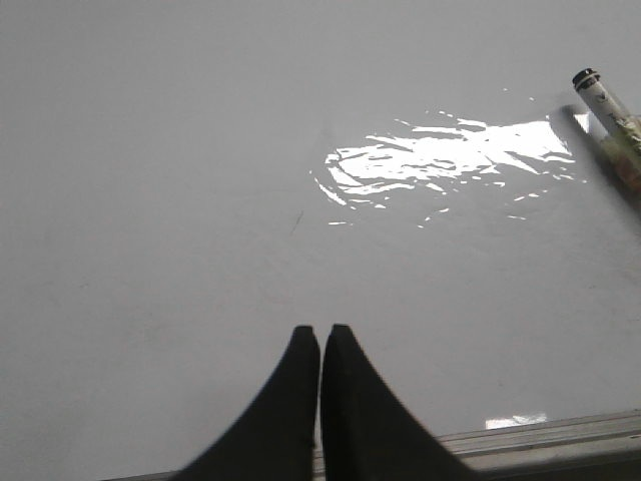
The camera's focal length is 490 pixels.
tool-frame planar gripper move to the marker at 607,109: 17.1 centimetres right, 3.0 centimetres up
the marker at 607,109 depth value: 29.3 centimetres
